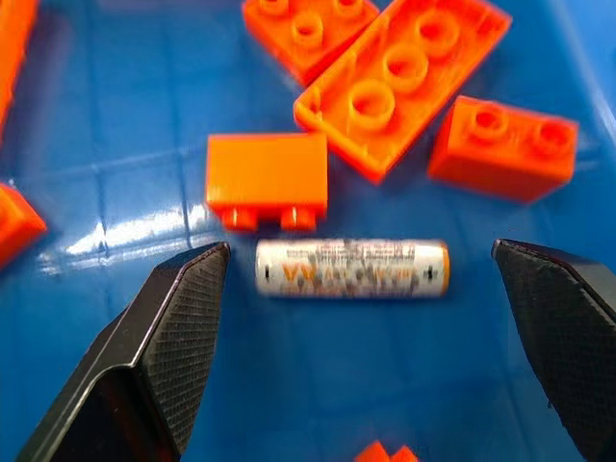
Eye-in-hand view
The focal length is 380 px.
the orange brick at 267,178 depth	9 cm
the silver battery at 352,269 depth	9 cm
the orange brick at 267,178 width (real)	3 cm
